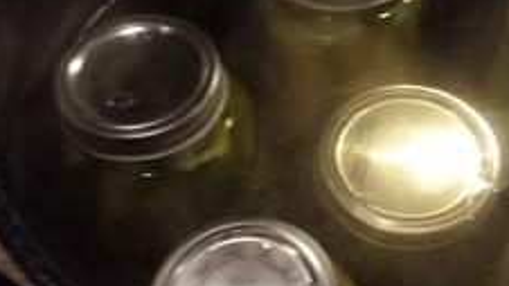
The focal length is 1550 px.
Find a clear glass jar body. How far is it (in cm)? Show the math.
Location: (174, 188)
Endpoints: (104, 242), (253, 127)
Span in pixels = sqrt((253 - 104)^2 + (242 - 127)^2) = 188 px
Actual span: about 7.7 cm
Depth = focal length * actual span / span in pixels = 1550 * 7.7 / 188 = 63.5 cm
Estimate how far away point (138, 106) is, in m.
0.627
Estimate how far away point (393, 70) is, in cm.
69.5
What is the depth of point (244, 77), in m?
0.686
